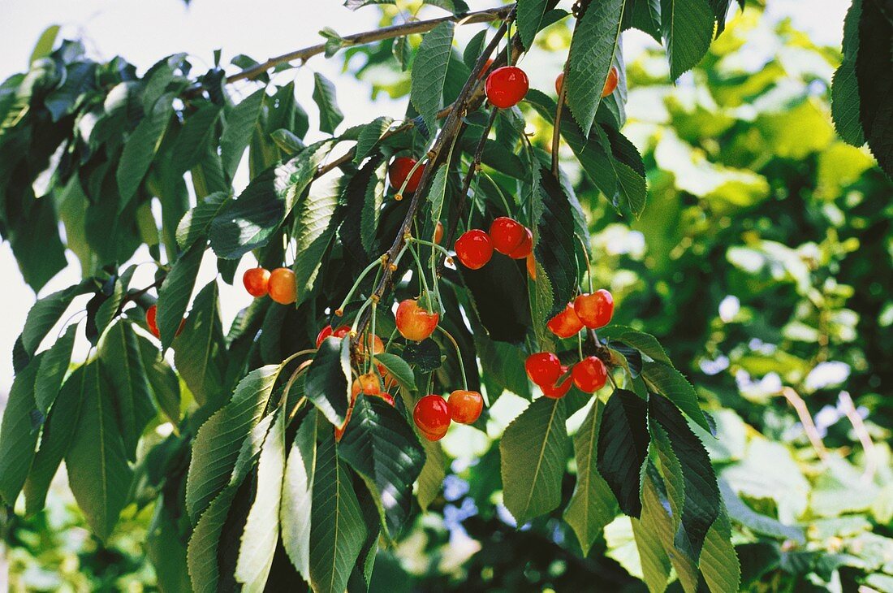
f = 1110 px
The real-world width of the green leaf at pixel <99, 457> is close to 3.6 cm.
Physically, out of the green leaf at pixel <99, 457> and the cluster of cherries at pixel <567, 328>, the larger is the green leaf.
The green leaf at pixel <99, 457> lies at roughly 65.0 cm from the camera.
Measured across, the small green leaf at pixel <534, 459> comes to 3.4 cm.
